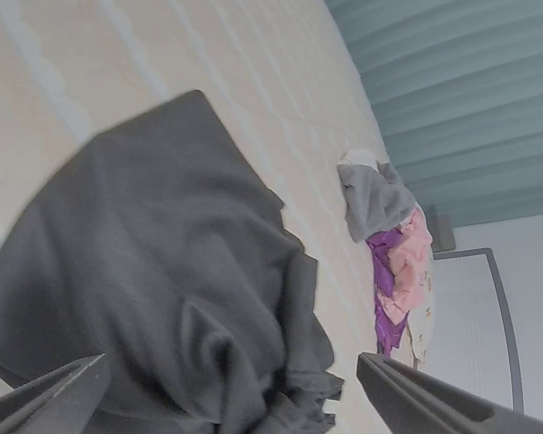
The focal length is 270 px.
What distance is the surface at (179, 370) from the camera at? A rough figure will do.
=> 13 cm
What distance is the surface at (367, 231) from the camera at? A rough figure will do.
=> 47 cm
What distance is the surface at (342, 19) from the camera at? A rough figure will do.
=> 126 cm
What distance is the surface at (167, 85) from the camera at? A rough figure will do.
=> 18 cm
What distance is the surface at (439, 250) from the camera at? A rough figure will do.
=> 147 cm
What distance is the surface at (163, 162) from the camera at? A rough figure will do.
=> 15 cm
